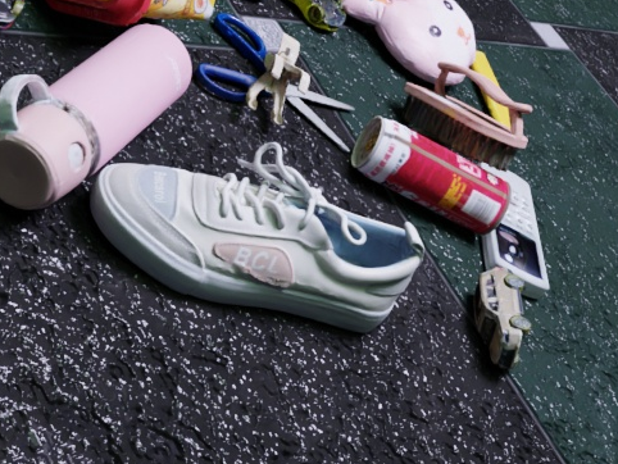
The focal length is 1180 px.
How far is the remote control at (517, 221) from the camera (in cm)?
105.0
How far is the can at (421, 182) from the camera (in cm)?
100.9
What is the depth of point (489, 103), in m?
1.220
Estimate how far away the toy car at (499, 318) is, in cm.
92.1
